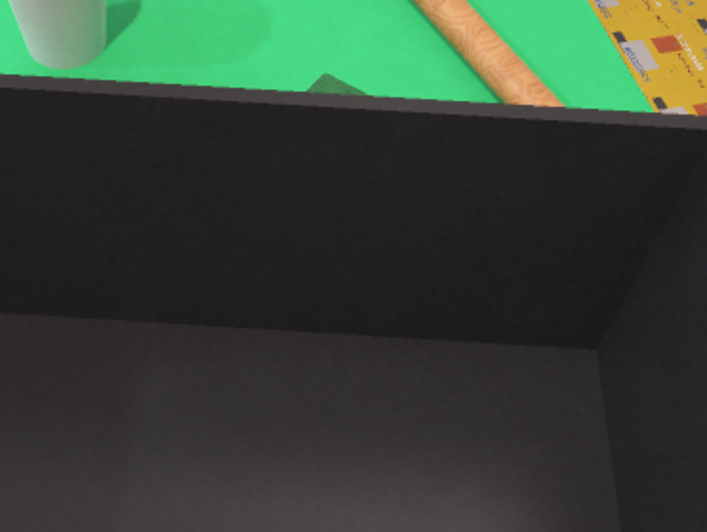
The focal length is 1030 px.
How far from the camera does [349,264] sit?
48.2 cm

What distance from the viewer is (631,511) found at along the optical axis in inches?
18.65

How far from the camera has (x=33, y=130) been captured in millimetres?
409

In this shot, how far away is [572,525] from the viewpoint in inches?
19.13

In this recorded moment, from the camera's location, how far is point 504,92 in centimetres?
62.5

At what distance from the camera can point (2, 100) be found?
39.5 cm

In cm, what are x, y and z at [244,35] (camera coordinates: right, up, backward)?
(-7.0, 14.8, -65.9)

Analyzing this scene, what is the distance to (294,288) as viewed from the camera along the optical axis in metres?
0.500

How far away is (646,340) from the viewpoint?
0.467 metres

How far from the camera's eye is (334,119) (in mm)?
402

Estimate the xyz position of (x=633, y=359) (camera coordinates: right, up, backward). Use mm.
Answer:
(128, -43, -483)
